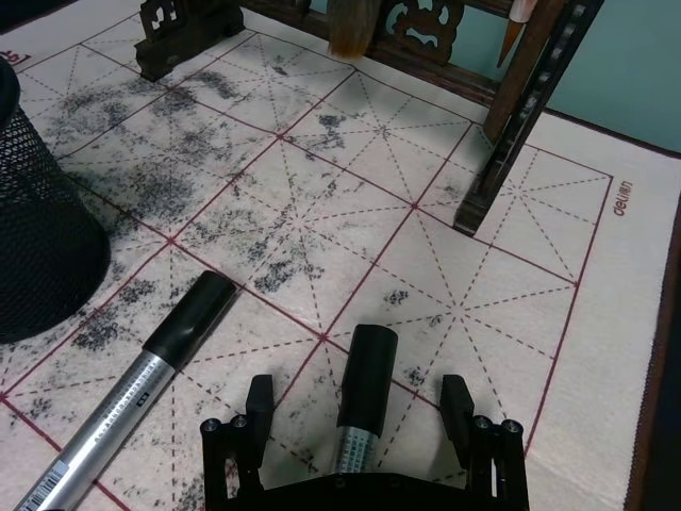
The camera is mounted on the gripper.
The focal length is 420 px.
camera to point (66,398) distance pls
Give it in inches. It's 7 inches away.
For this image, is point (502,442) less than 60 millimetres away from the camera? No.
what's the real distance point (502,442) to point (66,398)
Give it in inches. My estimate is 7 inches.
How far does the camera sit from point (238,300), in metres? It's 0.21 metres away.
